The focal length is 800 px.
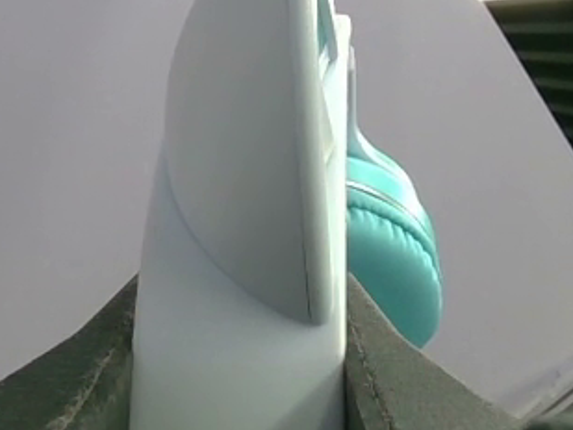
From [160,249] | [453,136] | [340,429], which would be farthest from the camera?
[453,136]

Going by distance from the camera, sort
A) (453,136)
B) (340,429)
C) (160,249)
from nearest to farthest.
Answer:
(340,429), (160,249), (453,136)

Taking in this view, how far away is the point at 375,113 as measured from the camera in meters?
0.846

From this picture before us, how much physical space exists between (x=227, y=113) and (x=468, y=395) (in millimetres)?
48

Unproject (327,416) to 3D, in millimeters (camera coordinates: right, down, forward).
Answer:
(5, 23, 91)

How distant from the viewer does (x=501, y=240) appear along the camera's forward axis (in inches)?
35.07

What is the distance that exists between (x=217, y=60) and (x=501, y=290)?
0.838 meters

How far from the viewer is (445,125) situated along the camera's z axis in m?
0.858

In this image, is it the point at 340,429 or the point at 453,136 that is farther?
the point at 453,136

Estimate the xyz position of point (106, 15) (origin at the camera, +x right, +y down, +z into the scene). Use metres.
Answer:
(-0.180, -0.200, 0.796)

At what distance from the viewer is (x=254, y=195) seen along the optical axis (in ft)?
0.344

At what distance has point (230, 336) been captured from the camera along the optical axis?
102 millimetres

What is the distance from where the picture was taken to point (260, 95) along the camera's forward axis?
0.106 m

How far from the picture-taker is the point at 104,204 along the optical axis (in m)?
0.834

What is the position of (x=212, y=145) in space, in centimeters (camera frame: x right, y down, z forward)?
(-1.0, -0.9, 10.8)

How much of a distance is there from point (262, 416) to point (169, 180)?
0.115ft

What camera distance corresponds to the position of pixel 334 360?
10.0cm

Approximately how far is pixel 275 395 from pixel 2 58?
0.765m

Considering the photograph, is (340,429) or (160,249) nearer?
(340,429)

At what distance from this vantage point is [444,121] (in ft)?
2.809

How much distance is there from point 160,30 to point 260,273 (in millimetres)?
741

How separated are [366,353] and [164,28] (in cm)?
75.0
